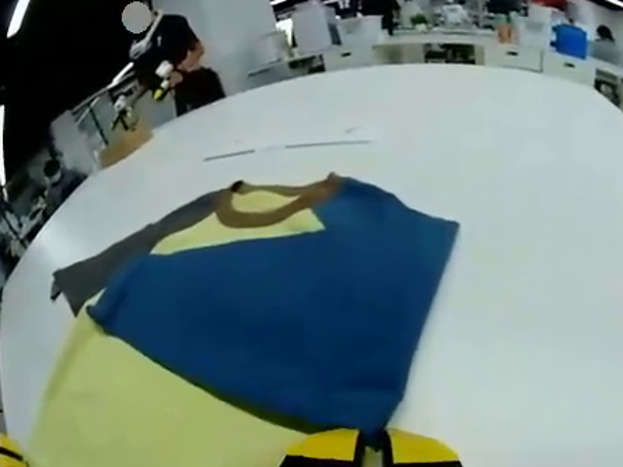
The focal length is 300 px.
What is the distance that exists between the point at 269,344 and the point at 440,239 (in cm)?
12.3

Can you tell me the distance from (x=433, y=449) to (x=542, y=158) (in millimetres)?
297

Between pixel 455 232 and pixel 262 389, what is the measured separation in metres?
0.15

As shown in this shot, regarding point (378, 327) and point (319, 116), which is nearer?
point (378, 327)

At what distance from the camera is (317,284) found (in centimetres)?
17.7

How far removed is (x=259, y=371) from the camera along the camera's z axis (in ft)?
0.47

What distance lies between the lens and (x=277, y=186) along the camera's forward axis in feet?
0.97

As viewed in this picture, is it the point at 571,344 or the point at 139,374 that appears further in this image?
the point at 139,374

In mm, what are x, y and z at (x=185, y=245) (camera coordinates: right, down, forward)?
(-123, 7, 270)

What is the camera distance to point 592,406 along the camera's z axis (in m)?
0.07

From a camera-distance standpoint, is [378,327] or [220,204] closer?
[378,327]

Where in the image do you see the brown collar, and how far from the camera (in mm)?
(272, 202), 274 mm

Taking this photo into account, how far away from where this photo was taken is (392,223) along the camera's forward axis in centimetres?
20.3

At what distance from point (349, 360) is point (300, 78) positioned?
99.3cm

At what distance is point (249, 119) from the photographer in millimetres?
615

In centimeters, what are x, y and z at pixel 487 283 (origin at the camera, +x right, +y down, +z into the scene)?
(10.1, 2.6, 14.7)

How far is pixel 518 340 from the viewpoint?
4.51 inches

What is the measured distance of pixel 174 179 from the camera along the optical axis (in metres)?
0.47
